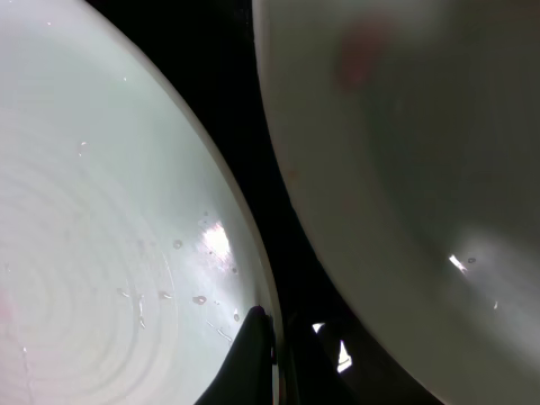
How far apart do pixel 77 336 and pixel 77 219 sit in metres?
0.042

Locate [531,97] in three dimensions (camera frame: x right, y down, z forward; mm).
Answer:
(54, -22, 74)

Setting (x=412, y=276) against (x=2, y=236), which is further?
(x=2, y=236)

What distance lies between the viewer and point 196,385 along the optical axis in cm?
11.6

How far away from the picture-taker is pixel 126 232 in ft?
0.347

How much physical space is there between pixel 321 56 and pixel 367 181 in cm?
2.9

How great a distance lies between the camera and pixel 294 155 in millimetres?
86

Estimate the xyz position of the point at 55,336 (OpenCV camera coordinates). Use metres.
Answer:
(-0.072, 0.045, 0.122)

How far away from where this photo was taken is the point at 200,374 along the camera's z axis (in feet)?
0.375

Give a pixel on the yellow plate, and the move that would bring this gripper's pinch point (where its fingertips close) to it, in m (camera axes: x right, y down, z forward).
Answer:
[450,169], offset (0.041, -0.042, -0.013)

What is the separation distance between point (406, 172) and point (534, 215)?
29mm

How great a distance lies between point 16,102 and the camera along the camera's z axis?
101 millimetres

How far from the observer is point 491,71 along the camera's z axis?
0.075 metres

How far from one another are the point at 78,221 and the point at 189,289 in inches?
1.54

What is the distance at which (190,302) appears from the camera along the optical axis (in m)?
0.108

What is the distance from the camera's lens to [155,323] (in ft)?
0.369

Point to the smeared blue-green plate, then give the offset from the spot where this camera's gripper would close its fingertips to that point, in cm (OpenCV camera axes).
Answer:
[57, 270], offset (-6.6, -1.3, 1.9)

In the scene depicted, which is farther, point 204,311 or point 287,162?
point 204,311
